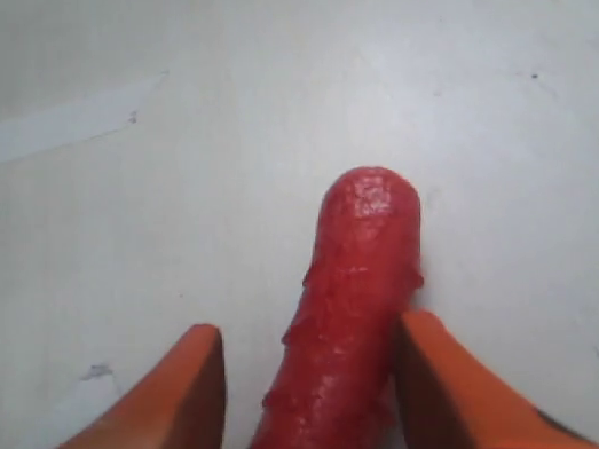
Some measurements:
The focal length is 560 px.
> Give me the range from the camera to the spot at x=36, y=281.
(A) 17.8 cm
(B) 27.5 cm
A
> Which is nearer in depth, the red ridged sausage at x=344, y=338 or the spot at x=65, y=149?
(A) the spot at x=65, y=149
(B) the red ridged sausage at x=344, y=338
B
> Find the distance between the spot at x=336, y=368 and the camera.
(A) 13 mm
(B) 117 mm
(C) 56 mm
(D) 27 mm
B
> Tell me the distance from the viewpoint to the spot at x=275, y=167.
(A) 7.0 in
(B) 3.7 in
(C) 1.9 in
A
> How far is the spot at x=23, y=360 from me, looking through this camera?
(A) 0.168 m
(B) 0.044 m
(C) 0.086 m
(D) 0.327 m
A
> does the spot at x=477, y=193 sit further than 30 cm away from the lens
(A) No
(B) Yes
A
